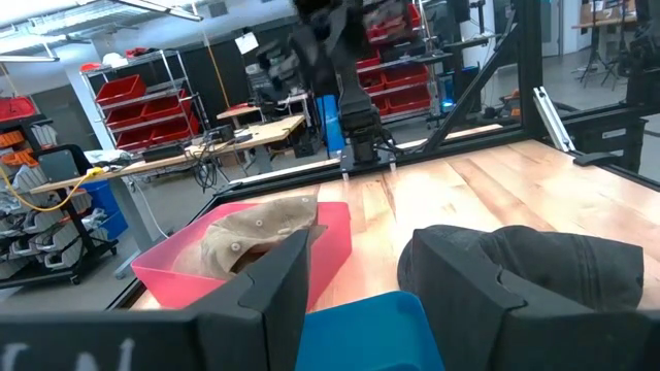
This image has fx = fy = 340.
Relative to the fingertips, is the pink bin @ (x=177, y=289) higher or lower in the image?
lower
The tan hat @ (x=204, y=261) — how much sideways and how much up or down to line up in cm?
left: 15.5, down: 14.8
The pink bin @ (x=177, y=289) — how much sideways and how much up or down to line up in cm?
left: 20.1, down: 19.9
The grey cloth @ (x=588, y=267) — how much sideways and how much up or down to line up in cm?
right: 20.6, down: 10.3
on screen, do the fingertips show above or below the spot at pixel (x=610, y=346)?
above
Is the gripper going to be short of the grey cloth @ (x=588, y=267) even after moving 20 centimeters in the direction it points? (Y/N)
N
